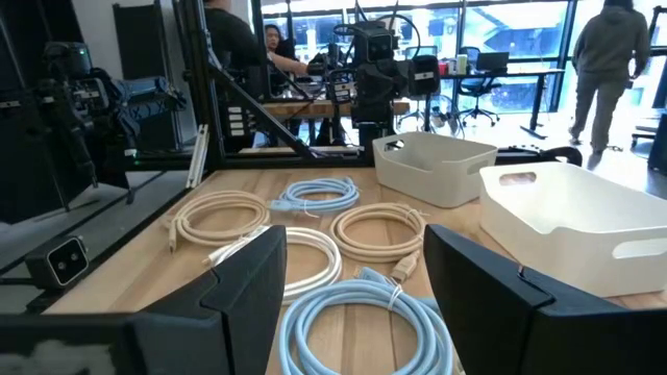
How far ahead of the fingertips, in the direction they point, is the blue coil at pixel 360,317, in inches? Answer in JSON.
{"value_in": 6.5}
